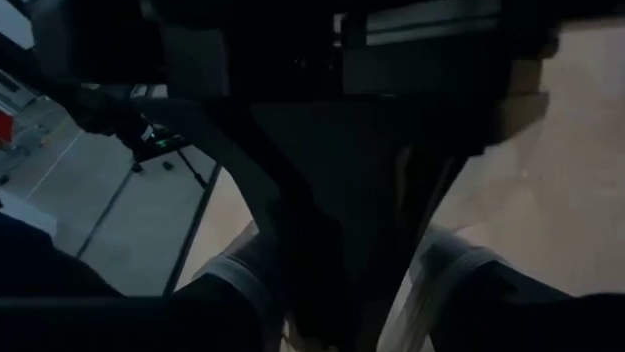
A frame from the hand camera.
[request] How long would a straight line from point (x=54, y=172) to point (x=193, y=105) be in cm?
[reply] 402.6
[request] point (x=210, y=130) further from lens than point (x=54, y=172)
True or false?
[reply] False.
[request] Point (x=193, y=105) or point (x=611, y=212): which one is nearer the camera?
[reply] point (x=193, y=105)
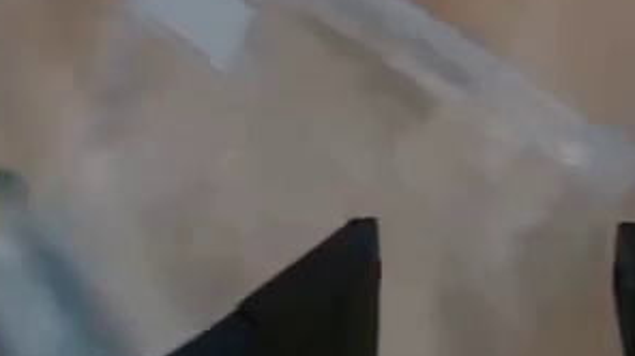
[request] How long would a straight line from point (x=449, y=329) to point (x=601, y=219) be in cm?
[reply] 4.2
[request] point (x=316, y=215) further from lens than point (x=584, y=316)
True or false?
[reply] True.
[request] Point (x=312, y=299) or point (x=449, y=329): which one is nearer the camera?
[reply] point (x=312, y=299)
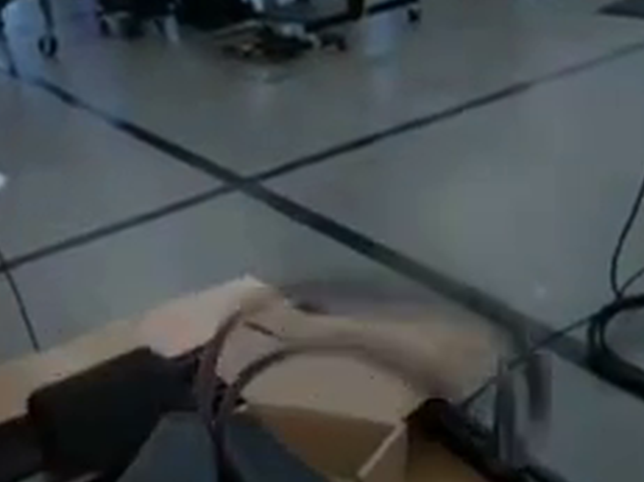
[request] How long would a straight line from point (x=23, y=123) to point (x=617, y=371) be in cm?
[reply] 281.8
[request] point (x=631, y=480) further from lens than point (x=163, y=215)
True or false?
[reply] False.
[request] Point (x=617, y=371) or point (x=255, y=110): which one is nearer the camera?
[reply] point (x=617, y=371)
